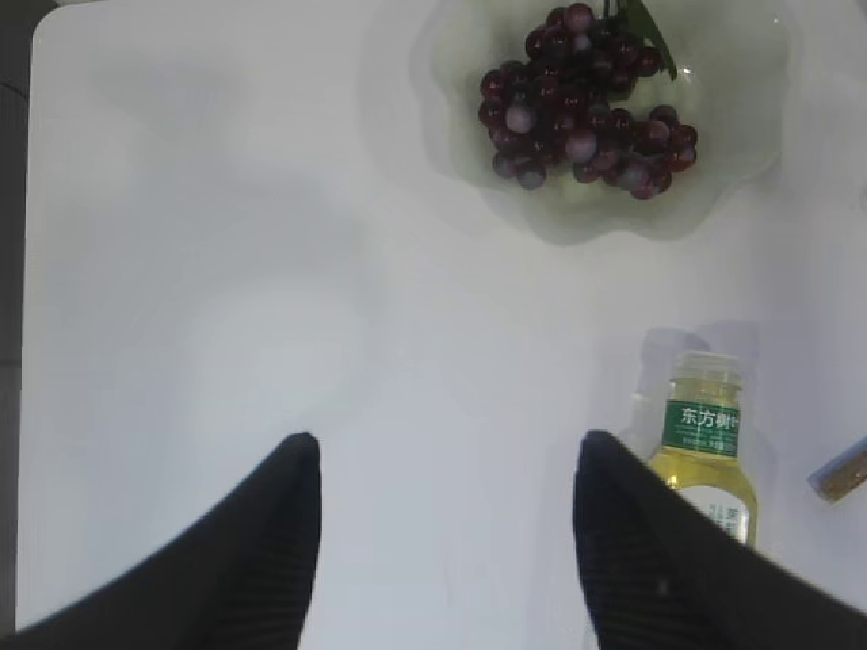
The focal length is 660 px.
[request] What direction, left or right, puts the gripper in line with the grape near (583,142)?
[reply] Right.
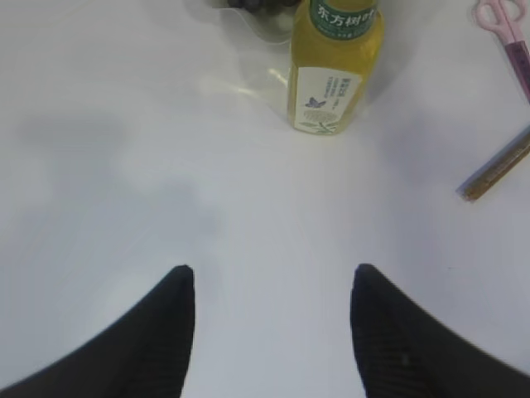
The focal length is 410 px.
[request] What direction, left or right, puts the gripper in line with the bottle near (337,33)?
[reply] Right.
